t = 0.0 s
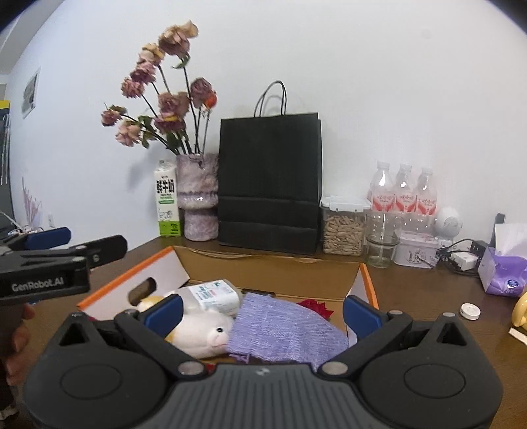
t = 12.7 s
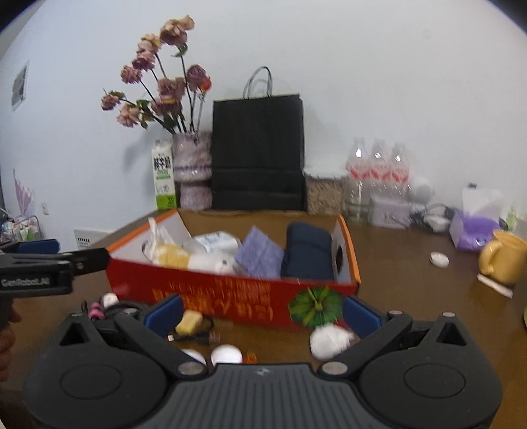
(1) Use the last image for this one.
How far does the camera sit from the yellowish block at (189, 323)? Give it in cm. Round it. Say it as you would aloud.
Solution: Twenty-six centimetres.
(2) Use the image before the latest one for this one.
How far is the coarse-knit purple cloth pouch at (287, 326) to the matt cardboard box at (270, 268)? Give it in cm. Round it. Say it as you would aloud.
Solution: Sixteen centimetres.
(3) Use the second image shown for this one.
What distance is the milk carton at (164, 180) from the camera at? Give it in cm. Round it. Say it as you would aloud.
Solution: Seventy-three centimetres.
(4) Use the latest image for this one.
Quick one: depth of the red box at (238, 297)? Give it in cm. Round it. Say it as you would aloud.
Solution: Twenty-five centimetres.
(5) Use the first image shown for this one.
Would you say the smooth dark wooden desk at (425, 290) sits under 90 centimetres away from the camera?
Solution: Yes.
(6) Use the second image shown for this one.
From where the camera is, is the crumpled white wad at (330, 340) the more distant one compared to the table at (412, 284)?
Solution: No.
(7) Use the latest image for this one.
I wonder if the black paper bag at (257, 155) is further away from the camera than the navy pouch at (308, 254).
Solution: Yes.
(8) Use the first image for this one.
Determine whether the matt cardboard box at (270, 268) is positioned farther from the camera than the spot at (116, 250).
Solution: Yes.
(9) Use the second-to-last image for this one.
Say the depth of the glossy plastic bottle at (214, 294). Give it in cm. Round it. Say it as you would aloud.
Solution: Thirty-two centimetres.
